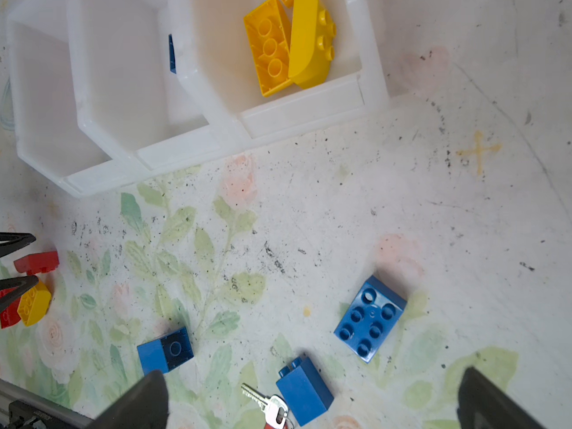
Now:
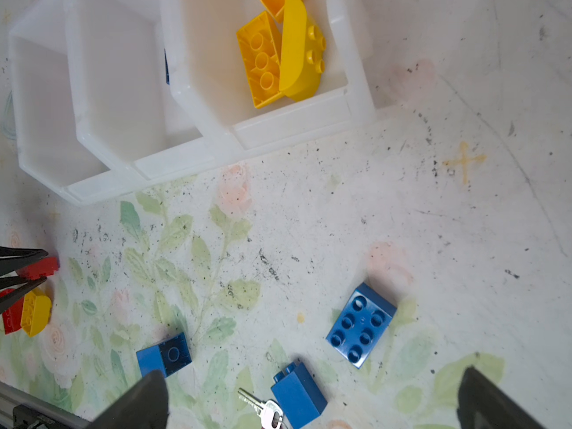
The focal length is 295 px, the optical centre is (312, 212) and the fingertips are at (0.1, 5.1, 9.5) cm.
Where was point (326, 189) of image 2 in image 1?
[335, 180]
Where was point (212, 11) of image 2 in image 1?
out of view
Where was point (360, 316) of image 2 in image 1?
[370, 309]
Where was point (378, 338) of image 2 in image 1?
[387, 332]
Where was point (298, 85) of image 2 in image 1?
[308, 73]
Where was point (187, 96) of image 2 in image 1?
[194, 81]
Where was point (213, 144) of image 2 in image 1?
[219, 133]
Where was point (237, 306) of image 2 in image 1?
[242, 299]
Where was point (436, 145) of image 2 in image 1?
[449, 134]
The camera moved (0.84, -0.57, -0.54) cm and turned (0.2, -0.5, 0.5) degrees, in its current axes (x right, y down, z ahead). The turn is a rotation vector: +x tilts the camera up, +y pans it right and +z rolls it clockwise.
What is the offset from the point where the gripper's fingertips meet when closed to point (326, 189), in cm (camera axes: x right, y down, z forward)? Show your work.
Match in image 1: (335, 180)
Lens distortion: small
With the camera's turn undone = (335, 180) rotated by (-0.2, 0.5, -0.5) degrees = (337, 181)
Parallax in x = 337 - 326 = 11 px
Pixels from centre = 337 - 312 = 25 px
Depth = (focal length × move right - pixels from centre × move ahead) / parallax = (295 × 0.84 - 25 × (-0.54)) / 11 = (247.8 - (-13.5)) / 11 = 261.3 / 11 = 23.8 cm
Right of the camera ≈ 1.1 cm
Down from the camera ≈ -1.7 cm
From the fingertips = (right, down, depth) - fingertips = (1.1, -1.7, 23.8) - (0.1, 5.1, 9.5) = (1.0, -6.8, 14.3) cm
Is that point where the fingertips would close? no
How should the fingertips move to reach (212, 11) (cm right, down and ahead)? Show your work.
Match in image 1: out of view, so can't triangulate
Depth ≈ 22.5 cm
Right of the camera ≈ -7.7 cm
Down from the camera ≈ -14.3 cm
From the fingertips = (right, down, depth) - fingertips = (-7.7, -14.3, 22.5) - (0.1, 5.1, 9.5) = (-7.8, -19.4, 13.0) cm
Is that point where the fingertips would close? no
